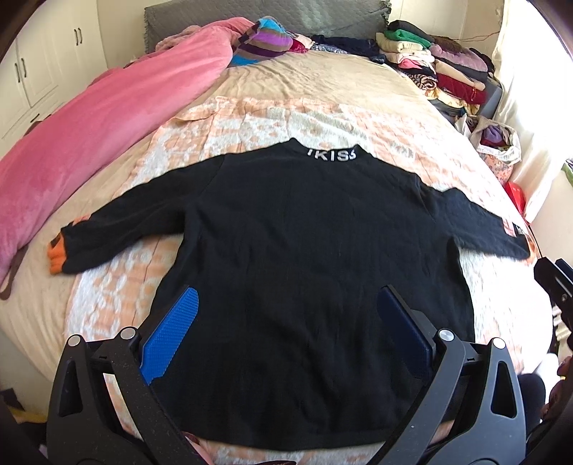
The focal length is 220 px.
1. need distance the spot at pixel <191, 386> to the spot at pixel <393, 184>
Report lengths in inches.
about 16.4 inches
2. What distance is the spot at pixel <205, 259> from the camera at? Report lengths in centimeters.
about 24.8 centimeters
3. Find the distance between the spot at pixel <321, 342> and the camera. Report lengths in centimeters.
about 20.1 centimeters
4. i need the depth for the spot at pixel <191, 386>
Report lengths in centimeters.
about 16.8 centimeters
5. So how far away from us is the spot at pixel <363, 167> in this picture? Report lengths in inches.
about 14.6 inches
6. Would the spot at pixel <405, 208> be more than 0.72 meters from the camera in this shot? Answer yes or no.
no
